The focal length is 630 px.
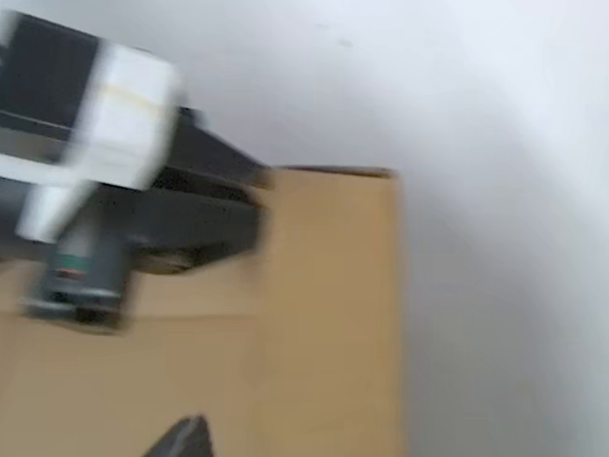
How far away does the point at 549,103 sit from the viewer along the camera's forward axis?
45.1cm

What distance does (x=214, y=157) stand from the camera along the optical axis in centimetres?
26.6

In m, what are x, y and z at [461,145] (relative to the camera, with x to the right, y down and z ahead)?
(0.114, -0.055, 0.447)

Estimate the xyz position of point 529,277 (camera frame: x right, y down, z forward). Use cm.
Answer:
(14.7, 3.1, 40.3)

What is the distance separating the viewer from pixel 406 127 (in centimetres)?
45.9

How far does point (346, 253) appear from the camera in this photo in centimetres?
24.1

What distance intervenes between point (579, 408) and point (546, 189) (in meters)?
0.134

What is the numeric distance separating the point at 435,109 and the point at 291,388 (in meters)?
0.284

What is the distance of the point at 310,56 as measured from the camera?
1.617ft

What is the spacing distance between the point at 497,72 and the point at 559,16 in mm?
81

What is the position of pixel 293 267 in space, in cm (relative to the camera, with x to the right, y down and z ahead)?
(-0.2, 1.2, 24.3)

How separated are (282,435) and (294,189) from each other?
0.080m

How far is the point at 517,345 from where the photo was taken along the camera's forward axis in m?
0.390

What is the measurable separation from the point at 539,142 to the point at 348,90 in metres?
0.149

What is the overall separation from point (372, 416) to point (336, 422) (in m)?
0.012

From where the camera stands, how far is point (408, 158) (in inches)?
17.66

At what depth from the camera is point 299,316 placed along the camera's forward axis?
0.774 feet

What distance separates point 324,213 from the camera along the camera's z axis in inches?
9.74
